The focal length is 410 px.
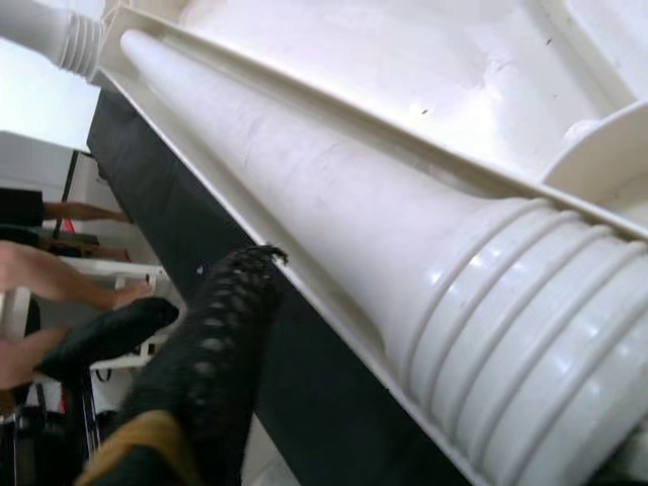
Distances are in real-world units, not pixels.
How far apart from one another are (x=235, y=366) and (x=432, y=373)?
0.03 meters

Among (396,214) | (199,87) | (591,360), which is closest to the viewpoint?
(591,360)

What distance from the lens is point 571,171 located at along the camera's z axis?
0.08 metres

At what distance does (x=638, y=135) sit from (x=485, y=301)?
50 millimetres

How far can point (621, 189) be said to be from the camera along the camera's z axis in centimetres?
8.8

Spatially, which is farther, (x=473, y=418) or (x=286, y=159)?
(x=286, y=159)

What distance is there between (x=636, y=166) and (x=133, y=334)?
0.20m

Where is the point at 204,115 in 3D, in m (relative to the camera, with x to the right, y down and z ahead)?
(-0.043, -0.045, 0.148)

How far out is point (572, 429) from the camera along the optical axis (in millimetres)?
67

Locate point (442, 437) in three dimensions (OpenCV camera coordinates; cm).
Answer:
(2.4, 3.9, 8.1)

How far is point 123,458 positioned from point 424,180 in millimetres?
71

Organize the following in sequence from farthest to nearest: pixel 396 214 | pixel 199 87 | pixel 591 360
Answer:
pixel 199 87
pixel 396 214
pixel 591 360

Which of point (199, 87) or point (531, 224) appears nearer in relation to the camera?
point (531, 224)

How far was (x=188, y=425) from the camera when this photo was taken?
2.38 inches

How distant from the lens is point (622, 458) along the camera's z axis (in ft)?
0.23

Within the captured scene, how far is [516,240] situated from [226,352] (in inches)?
2.01

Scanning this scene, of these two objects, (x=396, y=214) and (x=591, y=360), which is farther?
(x=396, y=214)

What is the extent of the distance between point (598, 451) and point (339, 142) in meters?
0.08

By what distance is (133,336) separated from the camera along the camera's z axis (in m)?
0.19

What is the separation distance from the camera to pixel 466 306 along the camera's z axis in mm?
67

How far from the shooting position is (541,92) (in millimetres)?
98

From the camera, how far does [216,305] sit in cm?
7.4

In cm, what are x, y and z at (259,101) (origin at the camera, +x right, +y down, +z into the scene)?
(-2.0, -4.5, 13.3)
